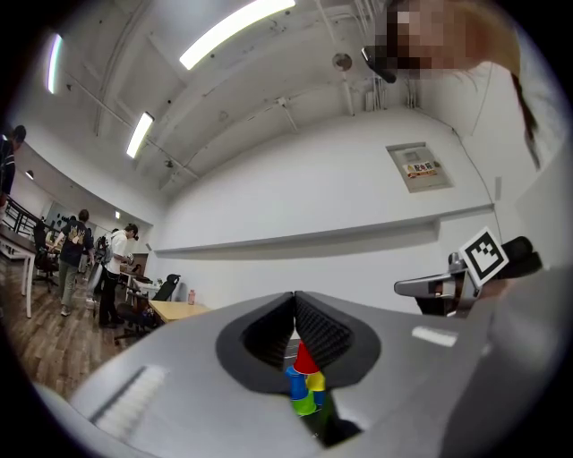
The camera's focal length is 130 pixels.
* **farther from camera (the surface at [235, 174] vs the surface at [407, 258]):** The surface at [235, 174]
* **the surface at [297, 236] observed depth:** 1.09 m
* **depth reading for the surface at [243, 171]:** 1.78 m
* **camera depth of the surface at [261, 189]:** 1.44 m
